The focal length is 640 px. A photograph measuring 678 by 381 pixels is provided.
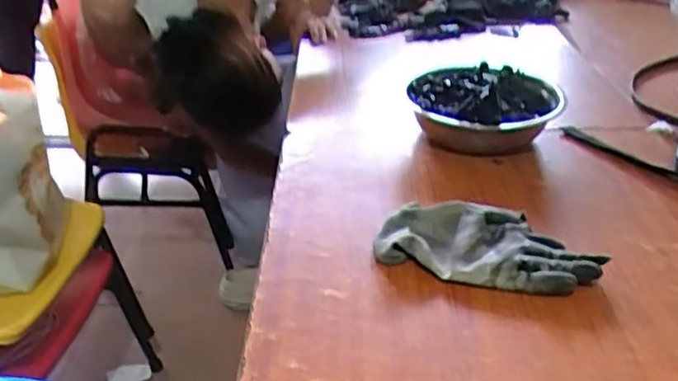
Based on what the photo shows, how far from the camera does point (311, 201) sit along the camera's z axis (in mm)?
721

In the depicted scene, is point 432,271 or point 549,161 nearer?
point 432,271

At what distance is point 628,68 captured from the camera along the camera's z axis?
3.441 ft

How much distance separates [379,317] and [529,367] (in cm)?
13.0

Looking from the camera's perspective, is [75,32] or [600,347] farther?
[75,32]

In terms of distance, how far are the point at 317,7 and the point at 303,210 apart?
2.401 ft

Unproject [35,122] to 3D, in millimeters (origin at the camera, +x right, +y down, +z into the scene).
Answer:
(-426, -96, 904)

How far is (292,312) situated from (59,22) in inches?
41.91

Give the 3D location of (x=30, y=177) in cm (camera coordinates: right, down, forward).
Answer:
(-43.0, -1.8, 89.8)

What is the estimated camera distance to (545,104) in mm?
823

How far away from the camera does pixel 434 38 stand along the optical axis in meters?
1.329

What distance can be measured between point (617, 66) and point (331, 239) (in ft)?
2.229

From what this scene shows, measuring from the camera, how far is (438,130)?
78.2 cm

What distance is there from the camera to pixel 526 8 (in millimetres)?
1519

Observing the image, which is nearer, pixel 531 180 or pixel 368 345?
pixel 368 345

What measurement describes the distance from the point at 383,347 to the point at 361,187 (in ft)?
0.946

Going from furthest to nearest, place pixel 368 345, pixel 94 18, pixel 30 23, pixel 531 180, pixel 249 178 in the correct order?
pixel 30 23
pixel 249 178
pixel 94 18
pixel 531 180
pixel 368 345

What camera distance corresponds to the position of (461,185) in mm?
764

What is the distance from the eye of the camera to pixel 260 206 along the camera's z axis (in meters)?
1.465

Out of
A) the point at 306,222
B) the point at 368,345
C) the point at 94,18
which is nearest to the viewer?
the point at 368,345

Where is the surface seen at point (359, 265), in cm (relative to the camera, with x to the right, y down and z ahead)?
(1.9, 7.1, 61.6)

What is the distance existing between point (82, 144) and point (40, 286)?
2.142ft

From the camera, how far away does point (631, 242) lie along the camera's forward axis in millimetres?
642
